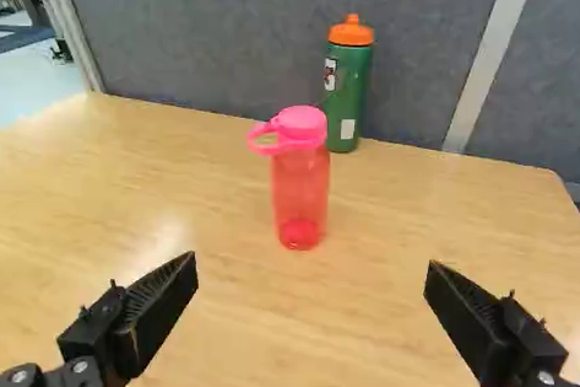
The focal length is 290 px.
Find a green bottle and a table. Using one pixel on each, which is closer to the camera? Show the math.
Green bottle: at (351, 93), depth ~ 48.2 cm
Table: at (422, 222), depth ~ 42.5 cm
Compare the depths: 42.5 < 48.2
Closer: table
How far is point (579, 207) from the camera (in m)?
0.601
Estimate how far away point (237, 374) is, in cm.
26.9
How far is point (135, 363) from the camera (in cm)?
11.8
